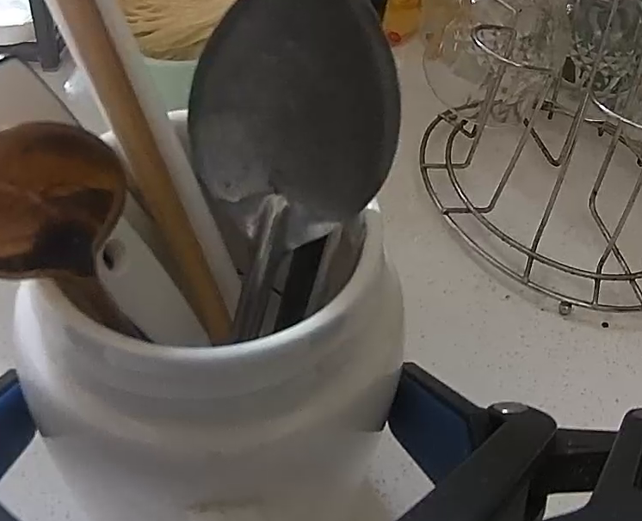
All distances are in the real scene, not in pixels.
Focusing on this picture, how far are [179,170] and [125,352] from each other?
1.23 inches

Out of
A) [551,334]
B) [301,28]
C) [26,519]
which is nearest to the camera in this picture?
[301,28]

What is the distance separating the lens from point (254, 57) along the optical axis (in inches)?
3.70

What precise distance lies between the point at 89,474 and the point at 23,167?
0.188 ft

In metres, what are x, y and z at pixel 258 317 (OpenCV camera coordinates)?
(-0.011, 0.010, 0.109)

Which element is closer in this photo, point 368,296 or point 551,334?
point 368,296

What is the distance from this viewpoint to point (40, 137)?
84mm

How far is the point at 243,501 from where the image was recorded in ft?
0.349

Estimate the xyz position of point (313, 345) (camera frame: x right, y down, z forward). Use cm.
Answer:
(-0.1, 1.3, 10.1)

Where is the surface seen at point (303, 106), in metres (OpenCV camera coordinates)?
(-0.002, -0.024, 0.096)

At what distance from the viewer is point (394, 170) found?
33.9cm

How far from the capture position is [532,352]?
0.265 meters

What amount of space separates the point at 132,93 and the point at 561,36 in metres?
0.266

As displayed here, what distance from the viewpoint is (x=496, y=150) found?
1.177 feet

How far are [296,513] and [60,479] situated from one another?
0.418 ft

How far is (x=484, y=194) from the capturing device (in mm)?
332

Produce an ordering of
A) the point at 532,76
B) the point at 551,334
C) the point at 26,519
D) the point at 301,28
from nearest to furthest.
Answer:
1. the point at 301,28
2. the point at 26,519
3. the point at 551,334
4. the point at 532,76

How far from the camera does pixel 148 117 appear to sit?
3.86 inches

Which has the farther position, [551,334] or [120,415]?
[551,334]

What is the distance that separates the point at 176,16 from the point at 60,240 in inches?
10.39

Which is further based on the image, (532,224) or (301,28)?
(532,224)

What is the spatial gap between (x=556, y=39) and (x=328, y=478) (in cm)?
26.3

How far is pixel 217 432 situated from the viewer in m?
0.098
